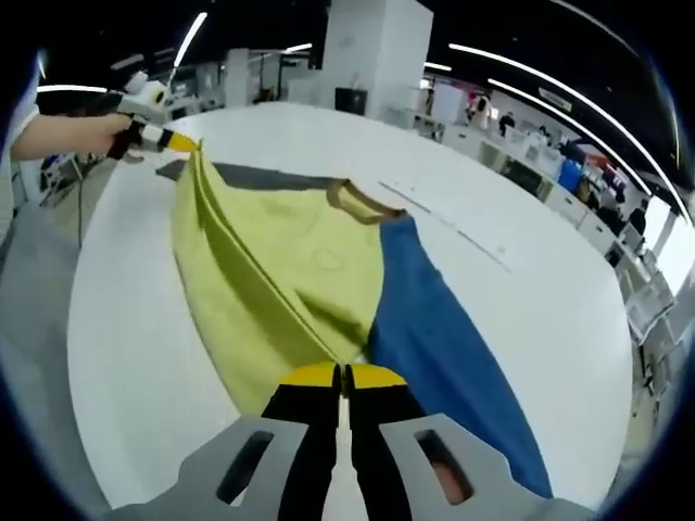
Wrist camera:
Along the viewing direction, how far away is the white table located at [521, 293]?
=> Approximately 25.1 centimetres.
Which is at a greater distance from the camera, the spot at pixel [482, 112] or the spot at pixel [186, 383]?
=> The spot at pixel [482, 112] is further away.
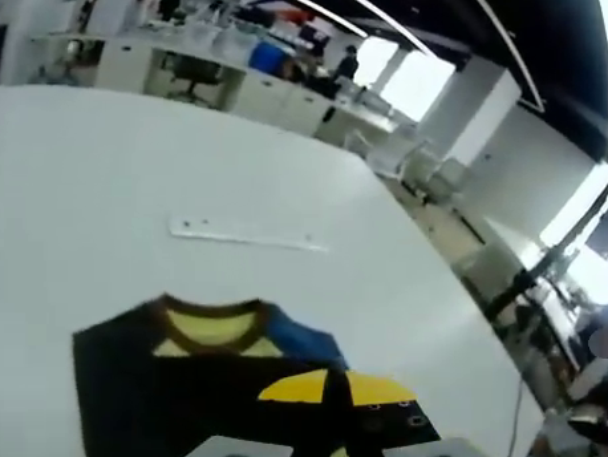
Along the viewing direction, how far away is the pale strip located at [246, 233]?
=> Approximately 46.8 centimetres.
Which is at a greater distance from the camera, the spot at pixel [540, 126] or the shirt located at [183, 387]?
=> The spot at pixel [540, 126] is further away.
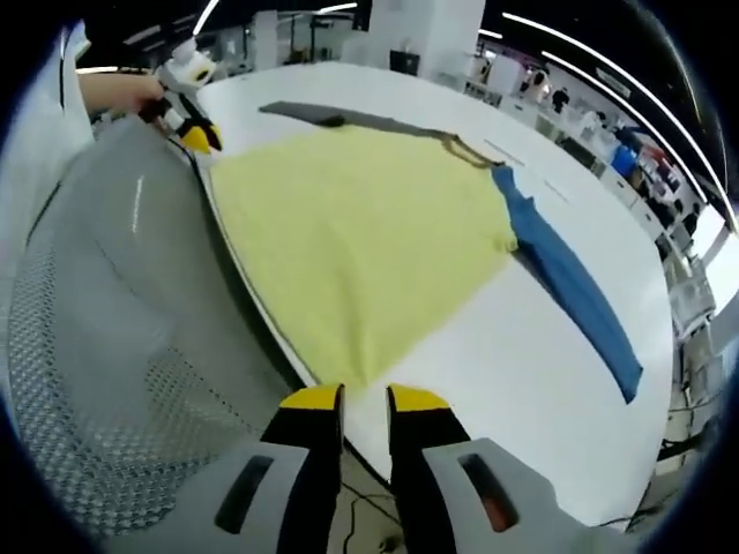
Along the viewing direction, how far away is the grey sleeve located at [335, 115]?
=> Approximately 44.0 centimetres.
Which is at a greater distance from the camera, the blue sleeve located at [572, 283] or the spot at pixel [389, 324]?
=> The blue sleeve located at [572, 283] is further away.
